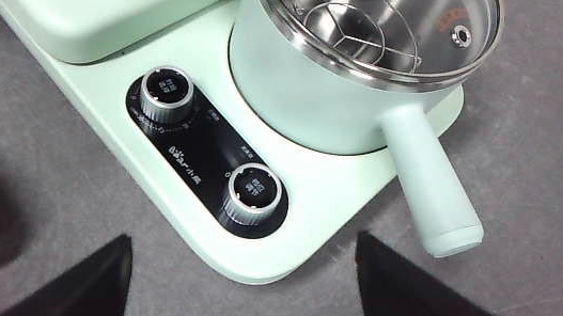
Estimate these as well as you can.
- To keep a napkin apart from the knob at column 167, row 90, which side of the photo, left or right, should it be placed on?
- Right.
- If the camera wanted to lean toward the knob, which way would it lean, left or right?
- Left.
